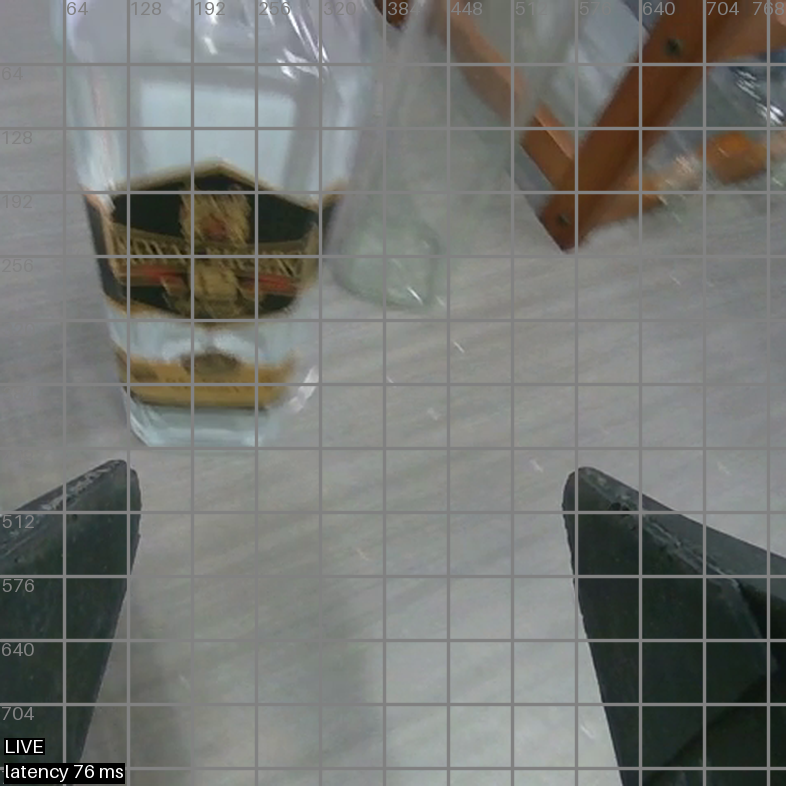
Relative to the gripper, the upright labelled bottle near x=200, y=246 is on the left.
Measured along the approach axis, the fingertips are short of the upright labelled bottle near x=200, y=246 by 67 mm.
